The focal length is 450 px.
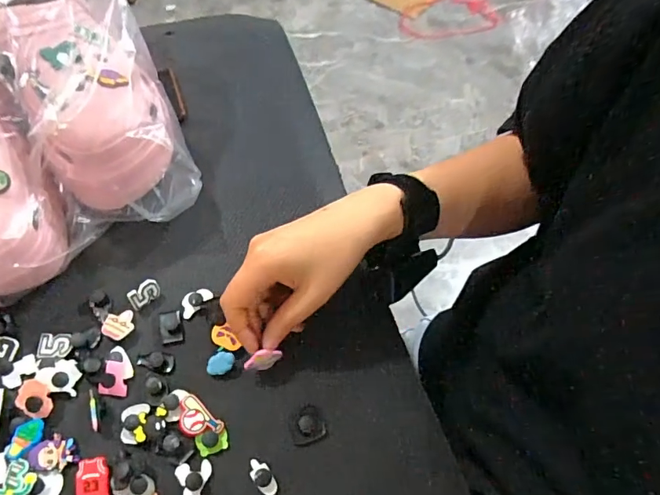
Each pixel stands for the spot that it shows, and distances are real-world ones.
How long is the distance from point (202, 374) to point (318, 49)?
1.655 meters

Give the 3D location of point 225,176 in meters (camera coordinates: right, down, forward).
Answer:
(-0.102, -0.067, 0.431)

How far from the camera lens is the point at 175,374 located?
32.7 centimetres

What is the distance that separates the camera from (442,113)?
1693 mm

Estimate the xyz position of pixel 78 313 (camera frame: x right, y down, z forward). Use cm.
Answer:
(-20.1, 5.2, 33.3)

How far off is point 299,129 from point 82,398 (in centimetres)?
32.8

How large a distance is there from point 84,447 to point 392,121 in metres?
1.513

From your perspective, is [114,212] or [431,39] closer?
[114,212]

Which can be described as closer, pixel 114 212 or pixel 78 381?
pixel 78 381

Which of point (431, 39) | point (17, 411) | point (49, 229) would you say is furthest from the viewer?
point (431, 39)

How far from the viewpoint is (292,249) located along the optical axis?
12.11 inches

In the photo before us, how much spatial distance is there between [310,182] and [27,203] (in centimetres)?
24.3

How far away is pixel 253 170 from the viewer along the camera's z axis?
443 mm

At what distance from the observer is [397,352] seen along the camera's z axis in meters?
0.364

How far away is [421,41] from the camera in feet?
6.350

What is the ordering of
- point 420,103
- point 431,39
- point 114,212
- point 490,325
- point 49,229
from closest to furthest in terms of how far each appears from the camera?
point 49,229
point 114,212
point 490,325
point 420,103
point 431,39

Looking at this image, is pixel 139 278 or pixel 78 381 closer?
pixel 78 381

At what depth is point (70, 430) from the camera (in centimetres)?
29.2

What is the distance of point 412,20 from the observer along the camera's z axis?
1992 mm

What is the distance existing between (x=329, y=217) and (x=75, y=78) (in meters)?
0.224

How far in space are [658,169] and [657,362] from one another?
0.489 feet

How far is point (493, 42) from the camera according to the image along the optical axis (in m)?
1.976

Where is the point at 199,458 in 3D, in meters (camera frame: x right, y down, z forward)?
(-0.093, 0.150, 0.298)
